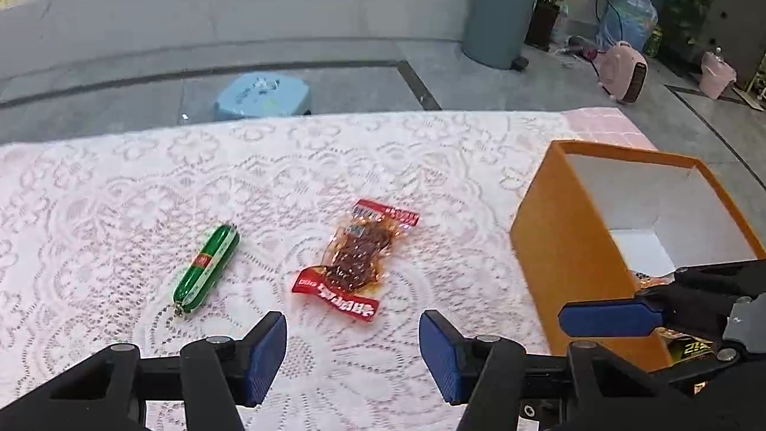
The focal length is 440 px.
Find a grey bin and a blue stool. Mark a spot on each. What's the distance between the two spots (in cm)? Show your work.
Grey bin: pixel (499, 12), depth ≈ 141.4 cm
Blue stool: pixel (264, 94), depth ≈ 99.1 cm
Offset in the image plane ≈ 87.3 cm
Depth offset = 141.4 - 99.1 = 42.3 cm
Distance = √(offset in the image plane² + depth offset²) = √(87.3² + 42.3²) = 97.0 cm
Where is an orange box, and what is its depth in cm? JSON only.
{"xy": [566, 259], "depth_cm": 29.3}
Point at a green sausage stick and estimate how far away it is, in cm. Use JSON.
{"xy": [206, 269], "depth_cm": 31.1}
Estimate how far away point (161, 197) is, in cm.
37.3
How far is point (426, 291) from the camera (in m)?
0.332
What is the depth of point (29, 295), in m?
0.282
